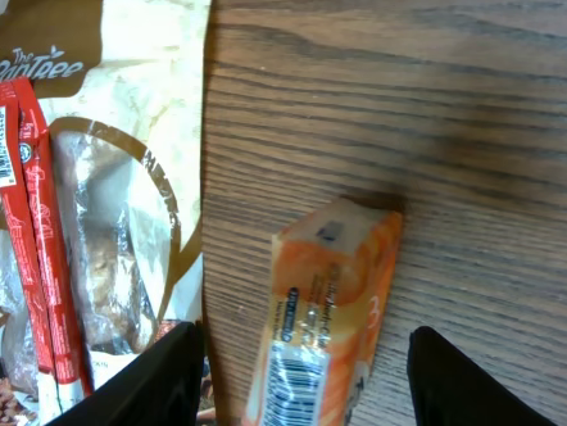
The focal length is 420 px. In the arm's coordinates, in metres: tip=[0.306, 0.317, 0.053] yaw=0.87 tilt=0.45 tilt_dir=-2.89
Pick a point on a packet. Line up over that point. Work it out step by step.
Packet: pixel (336, 248)
Spot straight below the gripper: (317, 333)
Offset right in the image ≈ 0.002 m
Offset up in the image ≈ 0.020 m
Image right, in the arm's axes = (cos(yaw), sin(yaw)) = (cos(0.87), sin(0.87)) = (0.645, 0.764)
Image up, in the arm's axes = (-sin(yaw), cos(yaw)) = (-0.764, 0.645)
Move = offset right × image right + offset up × image up = 0.002 × (0.645, 0.764) + 0.020 × (-0.764, 0.645) = (-0.014, 0.014) m
New position = tip + move = (0.306, 0.317) + (-0.014, 0.014) = (0.292, 0.331) m
Distance to move = √((-0.014)² + 0.014²) = 0.01980 m
Already lined up (within 0.02 m)? 0.01980 < 0.02, so yes
